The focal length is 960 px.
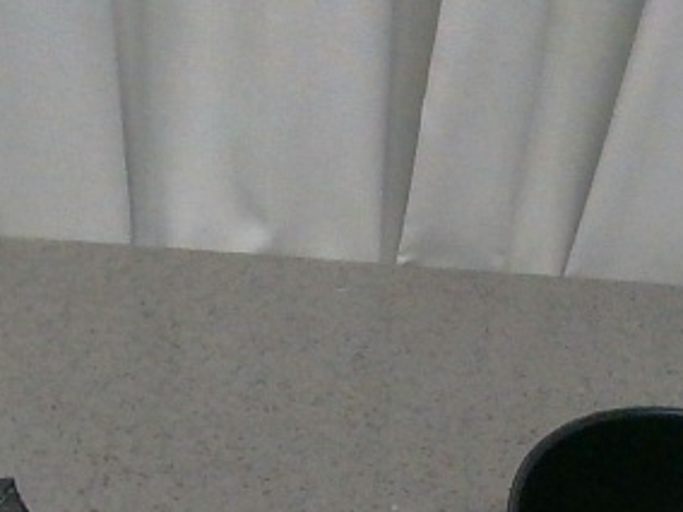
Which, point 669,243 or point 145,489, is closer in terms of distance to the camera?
point 145,489

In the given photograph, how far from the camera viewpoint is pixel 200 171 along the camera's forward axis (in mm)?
700

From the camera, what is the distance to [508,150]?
670 millimetres

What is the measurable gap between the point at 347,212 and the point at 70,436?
0.266 metres

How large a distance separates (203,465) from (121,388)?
0.084m

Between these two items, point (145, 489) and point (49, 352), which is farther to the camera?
point (49, 352)

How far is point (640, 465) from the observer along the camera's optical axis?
44.0 cm

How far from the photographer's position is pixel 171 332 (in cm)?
62.0

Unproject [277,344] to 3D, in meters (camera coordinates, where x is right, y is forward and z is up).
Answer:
(-0.041, 0.617, -0.058)

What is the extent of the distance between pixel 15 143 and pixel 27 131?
0.044ft

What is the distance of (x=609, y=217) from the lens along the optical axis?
2.272ft

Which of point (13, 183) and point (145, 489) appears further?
point (13, 183)

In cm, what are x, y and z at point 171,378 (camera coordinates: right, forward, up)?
(-10.3, 57.8, -7.5)

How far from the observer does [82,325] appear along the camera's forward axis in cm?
62.1

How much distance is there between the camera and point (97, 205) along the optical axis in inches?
27.81

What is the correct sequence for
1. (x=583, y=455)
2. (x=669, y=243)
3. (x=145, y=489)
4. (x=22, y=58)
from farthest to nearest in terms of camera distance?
(x=669, y=243) > (x=22, y=58) > (x=145, y=489) > (x=583, y=455)

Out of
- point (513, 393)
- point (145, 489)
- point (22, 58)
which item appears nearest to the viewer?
point (145, 489)

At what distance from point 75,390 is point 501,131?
1.071 ft

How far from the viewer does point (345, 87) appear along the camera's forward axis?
2.131 feet

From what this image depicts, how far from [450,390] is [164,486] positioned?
189mm

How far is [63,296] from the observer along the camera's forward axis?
649 millimetres

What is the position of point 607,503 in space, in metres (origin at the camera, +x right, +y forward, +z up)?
(0.126, 0.448, -0.118)

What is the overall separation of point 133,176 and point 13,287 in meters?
0.119
